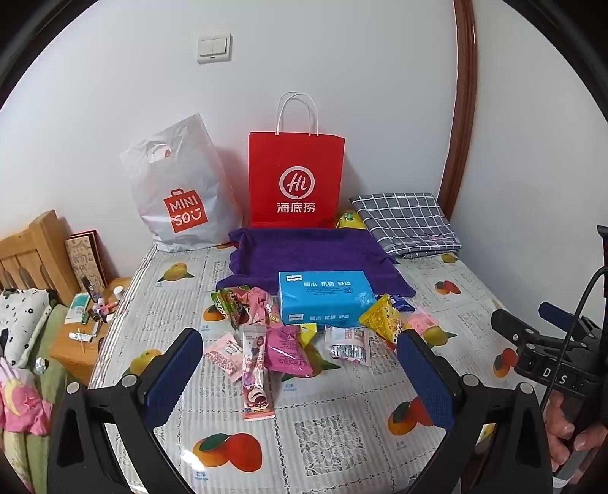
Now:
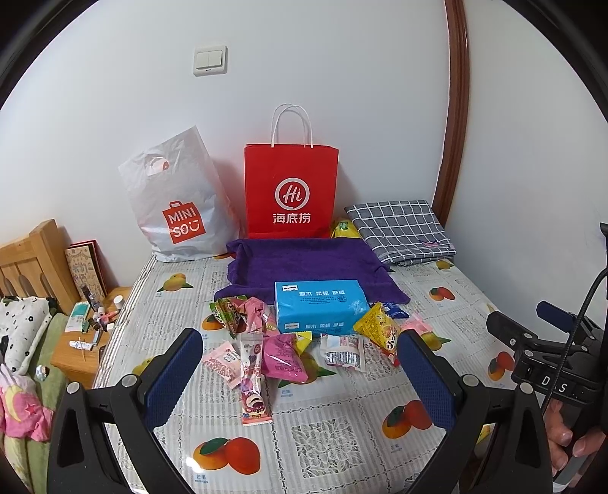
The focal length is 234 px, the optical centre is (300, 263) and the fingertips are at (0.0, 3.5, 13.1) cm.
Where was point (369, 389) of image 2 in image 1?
[375, 384]
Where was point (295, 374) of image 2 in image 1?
[299, 368]
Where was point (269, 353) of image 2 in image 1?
[272, 346]
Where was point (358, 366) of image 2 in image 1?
[363, 360]
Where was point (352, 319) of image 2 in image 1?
[358, 311]
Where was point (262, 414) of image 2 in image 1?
[265, 409]
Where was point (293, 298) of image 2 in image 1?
[298, 288]
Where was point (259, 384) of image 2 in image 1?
[262, 377]
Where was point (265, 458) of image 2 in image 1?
[267, 455]
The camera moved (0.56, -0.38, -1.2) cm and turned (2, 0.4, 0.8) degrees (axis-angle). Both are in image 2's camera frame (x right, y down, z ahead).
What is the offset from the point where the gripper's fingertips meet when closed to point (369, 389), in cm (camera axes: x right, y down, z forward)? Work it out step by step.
Same point in image 1: (375, 384)
Lens distortion: too large to triangulate
Depth ≈ 29.8 cm
Right of the camera ≈ 10.2 cm
Down from the camera ≈ 18.5 cm
From the fingertips = (right, down, depth) − fingertips = (10.2, 18.5, 29.8) − (0.0, 3.5, 13.1) = (10.2, 15.0, 16.7) cm
Would the fingertips close on that exact spot? no
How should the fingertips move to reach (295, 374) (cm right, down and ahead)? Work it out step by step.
Same point in image 1: (299, 368)
Lens distortion: small
Without the rotation = (299, 368) rotated by (-2, -0.4, -0.8) degrees = (299, 378)
Parallax in x = 299 − 295 = 4 px, too small to triangulate
Depth ≈ 27.4 cm
Right of the camera ≈ -0.7 cm
Down from the camera ≈ 14.1 cm
From the fingertips = (right, down, depth) − fingertips = (-0.7, 14.1, 27.4) − (0.0, 3.5, 13.1) = (-0.7, 10.6, 14.3) cm
Would the fingertips close on that exact spot? no
